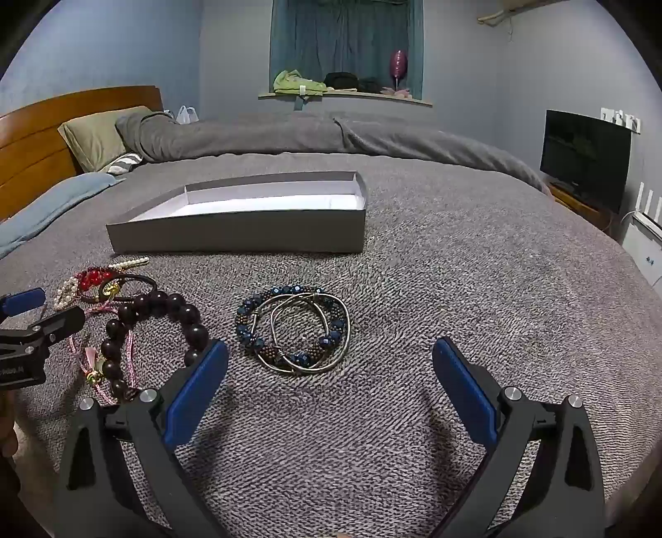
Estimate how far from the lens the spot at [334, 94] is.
194.9 centimeters
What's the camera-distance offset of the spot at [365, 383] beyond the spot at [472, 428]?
6.2 centimeters
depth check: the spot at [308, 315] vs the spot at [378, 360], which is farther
the spot at [308, 315]
